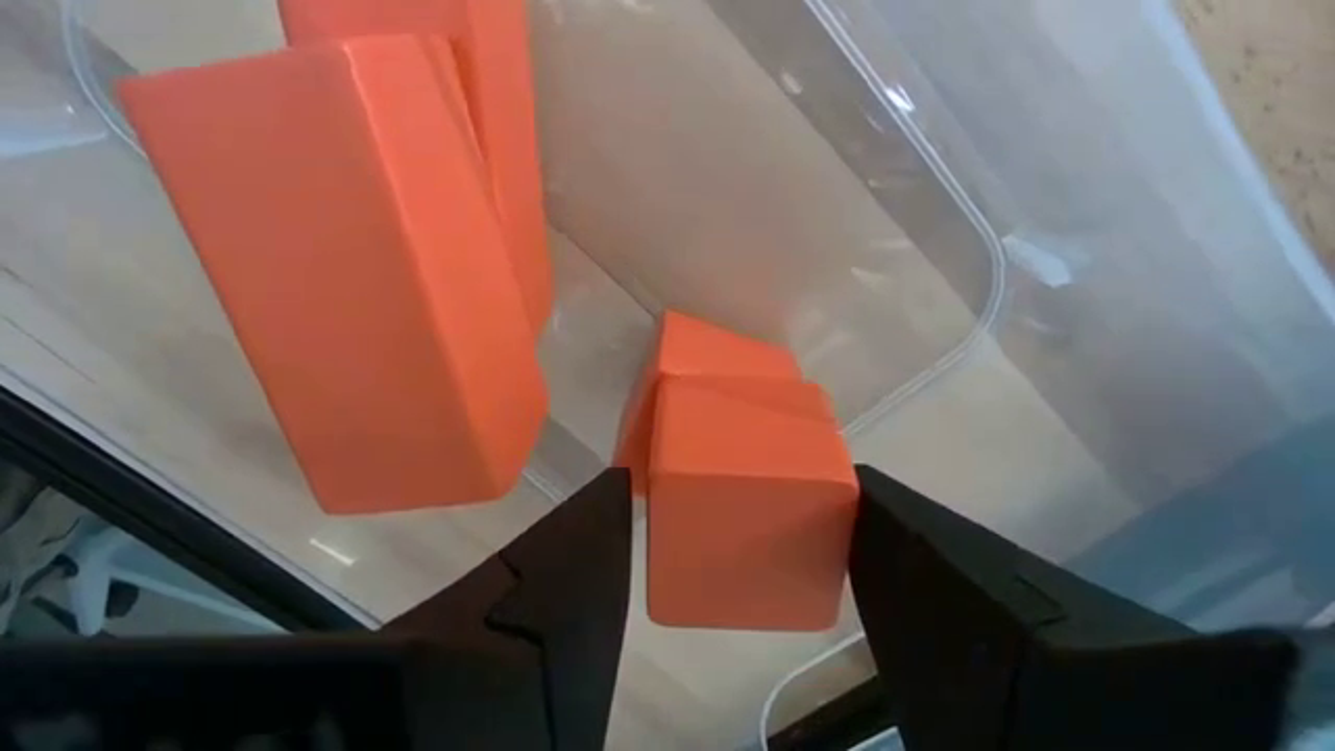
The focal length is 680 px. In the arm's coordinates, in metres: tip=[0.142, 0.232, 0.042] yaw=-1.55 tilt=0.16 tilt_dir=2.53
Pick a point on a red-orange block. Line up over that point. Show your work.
Red-orange block: at (307, 144)
Spot straight below the gripper: (747, 492)
Error right in the image ≈ -0.051 m
Error up in the image ≈ 0.055 m
Image right, in the arm's axes = (cos(yaw), sin(yaw)) = (cos(-1.55), sin(-1.55)) = (0.021, -1.000)
Image up, in the arm's axes = (-sin(yaw), cos(yaw)) = (1.000, 0.021)
Move = error right × image right + error up × image up = -0.051 × (0.021, -1.000) + 0.055 × (1.000, 0.021) = (0.054, 0.052) m
New position = tip + move = (0.142, 0.232) + (0.054, 0.052) = (0.196, 0.284) m
Length of the move = √(0.054² + 0.052²) = 0.075 m
Lined up before the move (within 0.02 m)? 0.075 ≥ 0.02, so no
